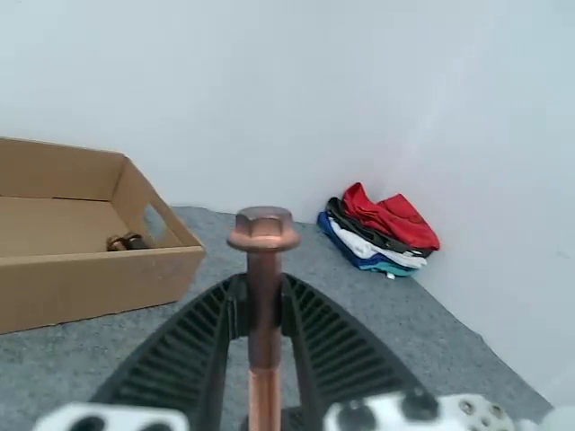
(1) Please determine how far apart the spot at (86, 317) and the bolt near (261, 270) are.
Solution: 28.1 centimetres
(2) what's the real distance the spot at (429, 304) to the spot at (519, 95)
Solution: 37.6 centimetres
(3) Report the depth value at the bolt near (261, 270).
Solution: 11.4 centimetres
